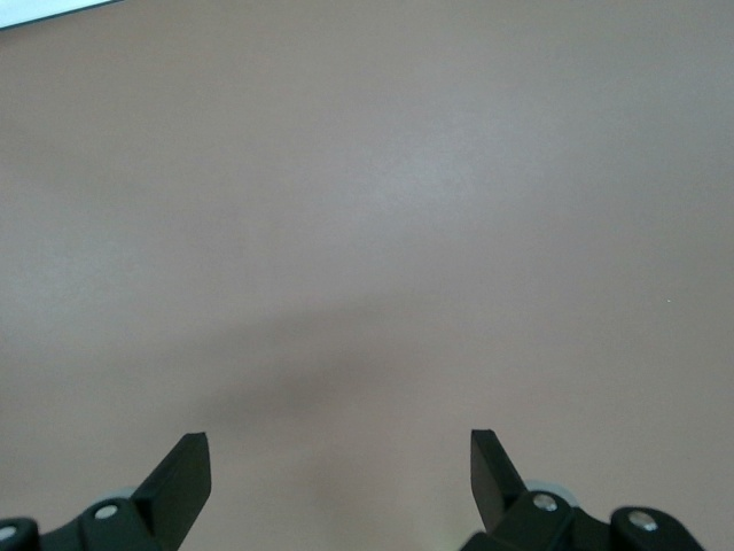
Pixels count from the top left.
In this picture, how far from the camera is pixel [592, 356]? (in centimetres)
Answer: Estimated at 64.1cm.
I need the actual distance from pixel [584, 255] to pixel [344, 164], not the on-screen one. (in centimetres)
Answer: It comes to 36.1cm.
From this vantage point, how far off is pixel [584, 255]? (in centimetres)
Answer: Depth: 62.5cm.
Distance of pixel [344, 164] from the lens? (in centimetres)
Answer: Roughly 61.9cm from the viewpoint.
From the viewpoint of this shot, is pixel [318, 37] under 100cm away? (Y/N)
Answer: Y.
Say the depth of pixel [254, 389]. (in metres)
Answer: Roughly 0.657m.
